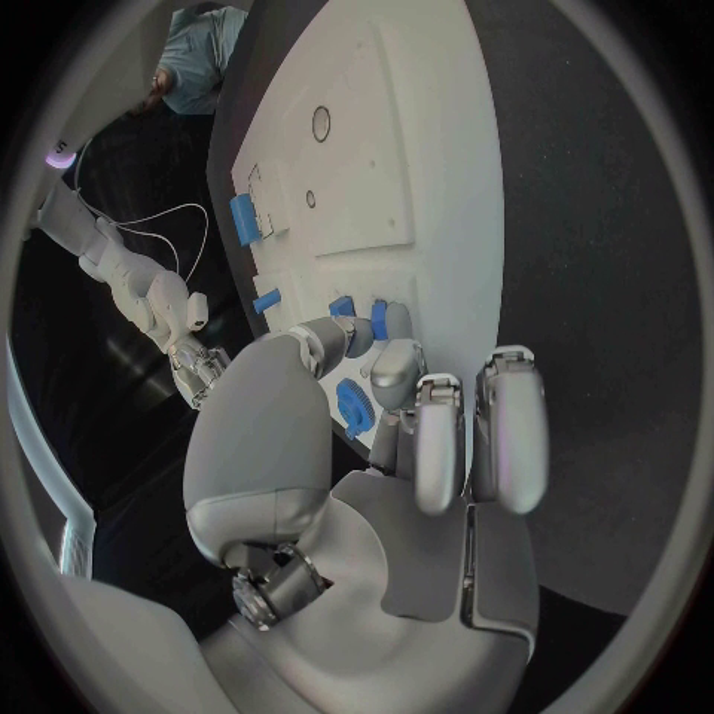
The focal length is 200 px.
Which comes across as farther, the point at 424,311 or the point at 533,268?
the point at 424,311

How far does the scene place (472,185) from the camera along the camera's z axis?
0.248 ft

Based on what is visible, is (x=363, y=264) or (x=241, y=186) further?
(x=241, y=186)

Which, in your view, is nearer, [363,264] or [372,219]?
[372,219]

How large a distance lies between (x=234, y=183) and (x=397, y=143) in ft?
1.086

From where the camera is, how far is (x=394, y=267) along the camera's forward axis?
129 millimetres

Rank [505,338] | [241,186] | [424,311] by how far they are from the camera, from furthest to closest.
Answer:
[241,186]
[424,311]
[505,338]

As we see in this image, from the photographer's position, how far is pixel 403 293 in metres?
0.126

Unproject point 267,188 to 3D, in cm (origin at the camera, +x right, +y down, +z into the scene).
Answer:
(-10.0, -14.5, 17.2)

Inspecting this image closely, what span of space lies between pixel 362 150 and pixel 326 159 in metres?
0.036

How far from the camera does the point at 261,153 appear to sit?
0.581 ft

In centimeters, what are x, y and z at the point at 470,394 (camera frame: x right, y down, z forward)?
(7.6, 2.1, 12.6)

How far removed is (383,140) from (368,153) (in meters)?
0.012

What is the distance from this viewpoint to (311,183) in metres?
0.140

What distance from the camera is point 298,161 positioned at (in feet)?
0.458

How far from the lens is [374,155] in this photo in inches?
3.77

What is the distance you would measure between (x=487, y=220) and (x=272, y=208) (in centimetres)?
20.3

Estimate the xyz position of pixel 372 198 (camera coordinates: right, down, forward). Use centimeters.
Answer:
(0.7, -7.8, 11.0)

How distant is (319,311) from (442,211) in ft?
0.532

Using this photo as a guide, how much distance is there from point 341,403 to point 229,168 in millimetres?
394

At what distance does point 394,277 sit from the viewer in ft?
0.418

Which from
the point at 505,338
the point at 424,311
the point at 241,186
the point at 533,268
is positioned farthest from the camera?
the point at 241,186

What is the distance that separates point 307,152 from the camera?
12.8 cm
